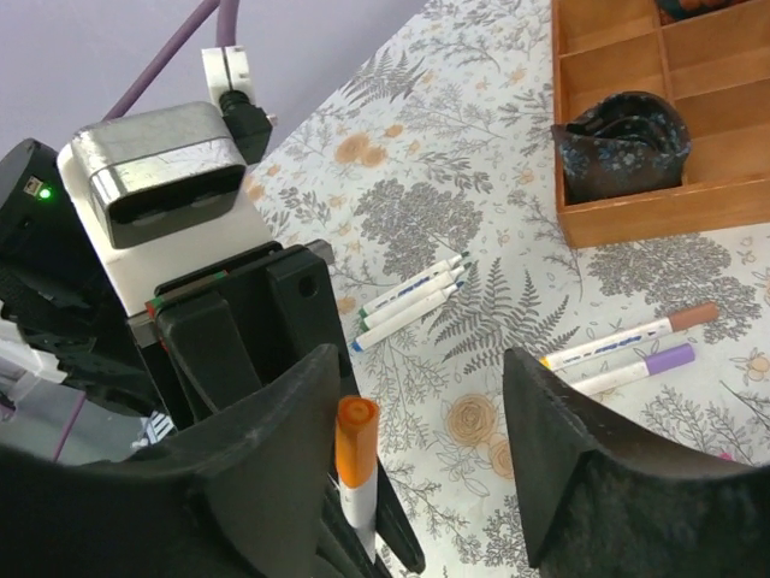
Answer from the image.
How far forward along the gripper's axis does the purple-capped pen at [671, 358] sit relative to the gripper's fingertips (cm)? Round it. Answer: I'd say 10 cm.
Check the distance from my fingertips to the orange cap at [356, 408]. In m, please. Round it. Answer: Around 0.02 m to the orange cap at [356, 408].
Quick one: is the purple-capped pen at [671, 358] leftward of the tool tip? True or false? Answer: false
